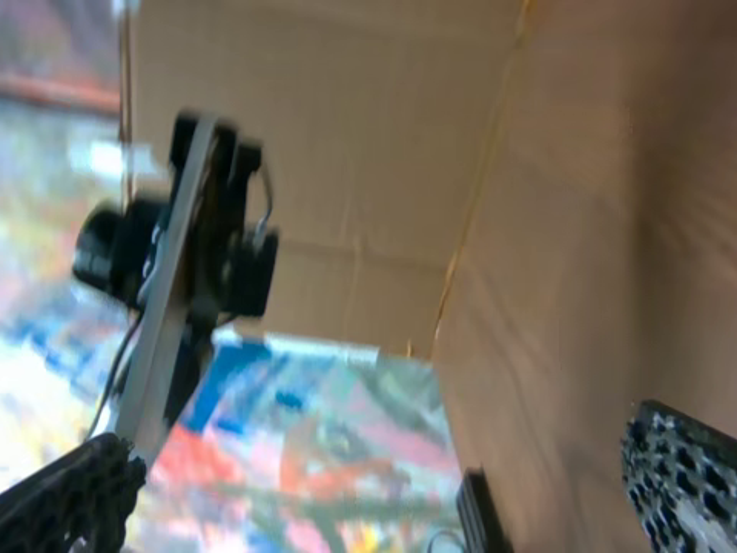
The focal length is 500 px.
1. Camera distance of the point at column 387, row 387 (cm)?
106.7 centimetres
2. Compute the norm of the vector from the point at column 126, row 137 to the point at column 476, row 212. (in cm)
59.3 centimetres
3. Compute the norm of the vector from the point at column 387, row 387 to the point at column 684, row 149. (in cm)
79.3 centimetres
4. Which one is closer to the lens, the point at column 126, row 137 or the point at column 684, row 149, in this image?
The point at column 684, row 149
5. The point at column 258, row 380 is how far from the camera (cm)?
104.8 centimetres
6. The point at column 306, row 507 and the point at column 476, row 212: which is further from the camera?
The point at column 306, row 507
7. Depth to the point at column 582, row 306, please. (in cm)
48.0 centimetres
